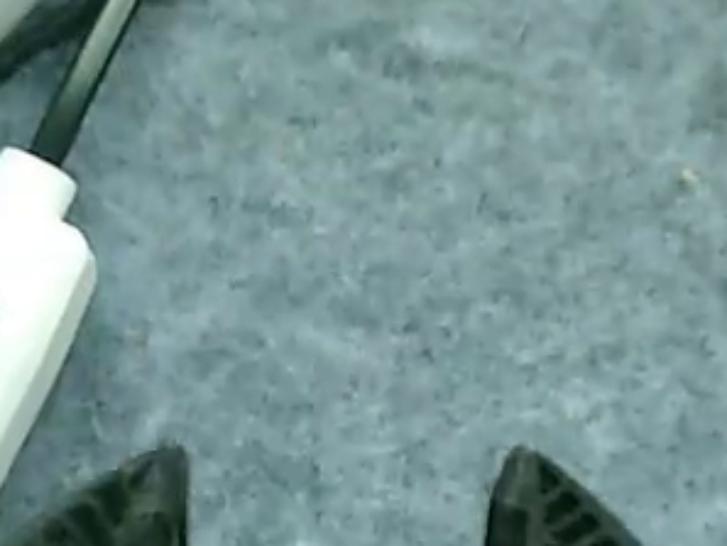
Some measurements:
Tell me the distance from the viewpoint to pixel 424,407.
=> From where the picture was taken, pixel 424,407 is about 16.6 cm away.
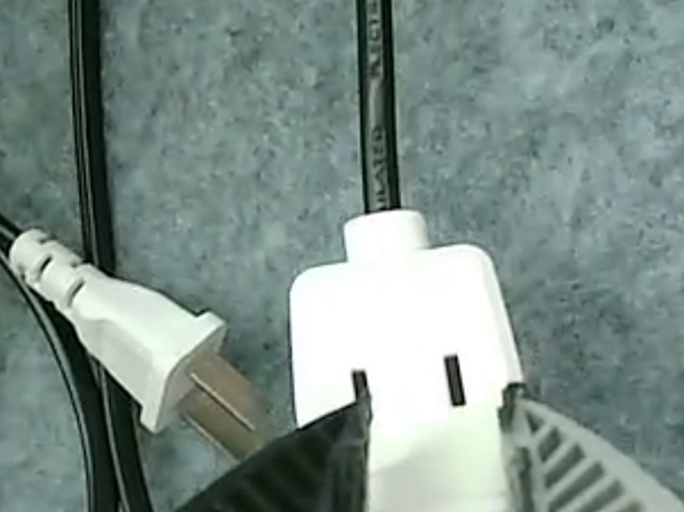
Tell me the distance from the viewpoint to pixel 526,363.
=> From where the picture was taken, pixel 526,363 is about 16.6 cm away.
